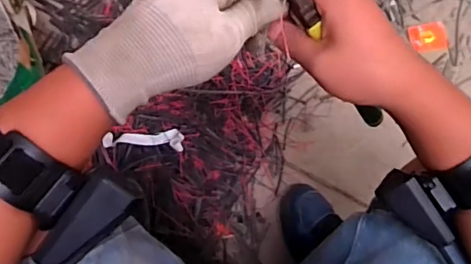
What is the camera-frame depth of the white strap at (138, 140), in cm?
80.3
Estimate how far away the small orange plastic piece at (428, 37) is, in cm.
92.8
